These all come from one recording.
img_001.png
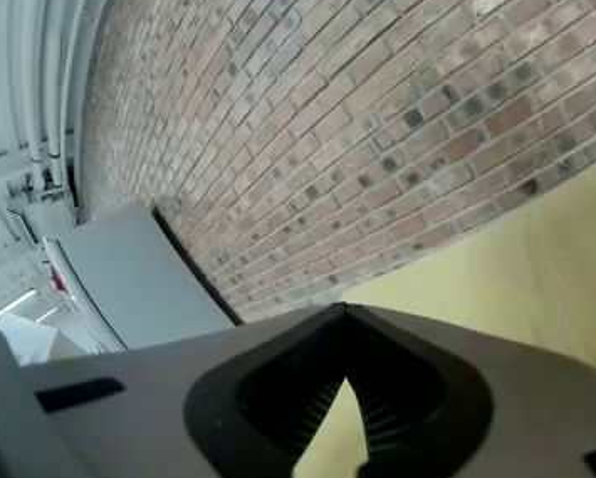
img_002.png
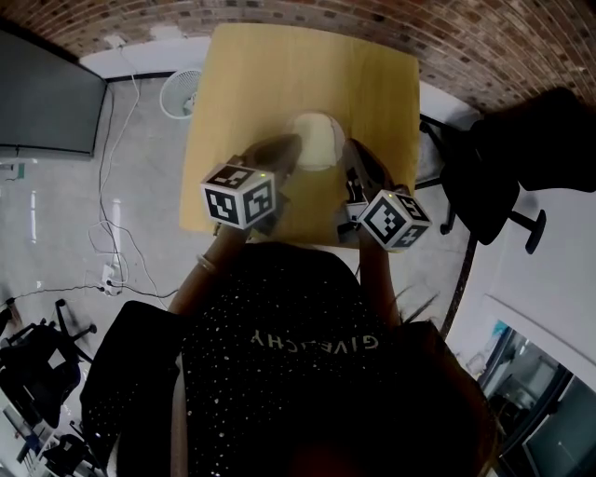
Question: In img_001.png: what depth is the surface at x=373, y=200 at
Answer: 70.6 cm

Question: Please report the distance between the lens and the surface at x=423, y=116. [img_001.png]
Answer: 50.9 cm

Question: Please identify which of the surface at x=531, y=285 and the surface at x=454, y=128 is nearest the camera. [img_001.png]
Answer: The surface at x=531, y=285

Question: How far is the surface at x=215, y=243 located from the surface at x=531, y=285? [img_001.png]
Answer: 126.4 cm

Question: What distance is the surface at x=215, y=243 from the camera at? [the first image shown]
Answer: 129.3 cm

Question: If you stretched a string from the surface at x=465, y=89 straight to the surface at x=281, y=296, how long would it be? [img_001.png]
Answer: 109.1 cm

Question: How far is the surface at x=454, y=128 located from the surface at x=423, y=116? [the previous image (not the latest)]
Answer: 8.0 cm

